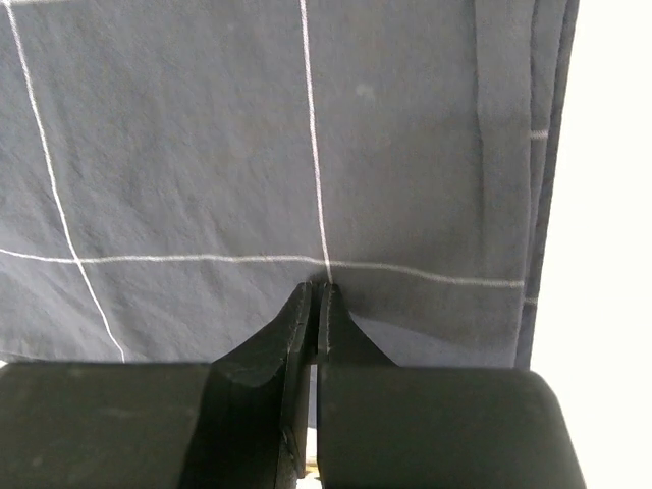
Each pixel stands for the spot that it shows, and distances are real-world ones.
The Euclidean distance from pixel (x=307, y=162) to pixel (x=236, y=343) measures 84 mm.
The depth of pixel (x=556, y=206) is 112 mm.
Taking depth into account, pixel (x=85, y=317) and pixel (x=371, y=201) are 138 mm apart.
